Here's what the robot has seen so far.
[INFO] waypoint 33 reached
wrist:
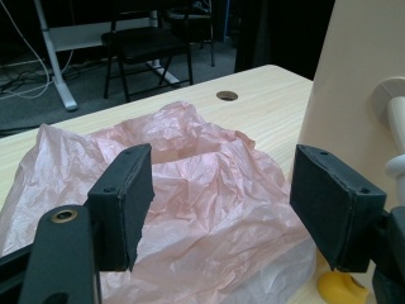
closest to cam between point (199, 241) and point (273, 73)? Between point (273, 73) and point (199, 241), the nearer to the camera turns out to be point (199, 241).
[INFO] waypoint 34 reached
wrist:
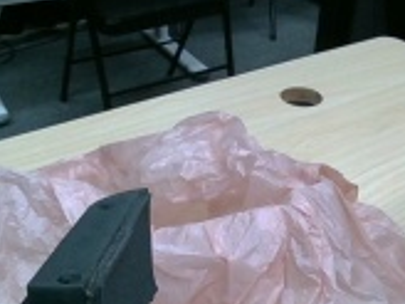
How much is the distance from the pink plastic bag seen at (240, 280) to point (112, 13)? The distance separating the pink plastic bag seen at (240, 280) and point (112, 13) is roughly 138.6 cm.
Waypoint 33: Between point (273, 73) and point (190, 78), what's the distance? The real-world distance between point (273, 73) and point (190, 78) is approximately 103.7 cm.
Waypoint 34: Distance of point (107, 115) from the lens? The distance between the lens and point (107, 115) is 59.3 cm.
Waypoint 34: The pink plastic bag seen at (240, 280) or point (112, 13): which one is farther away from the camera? As for the pink plastic bag seen at (240, 280) and point (112, 13), the farther away is point (112, 13).
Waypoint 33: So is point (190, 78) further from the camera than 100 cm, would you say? yes
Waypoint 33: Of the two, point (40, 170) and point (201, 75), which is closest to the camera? Of point (40, 170) and point (201, 75), nearest the camera position is point (40, 170).
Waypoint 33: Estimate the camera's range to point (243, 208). The z-distance from the camera to point (243, 208) is 17.0 cm.
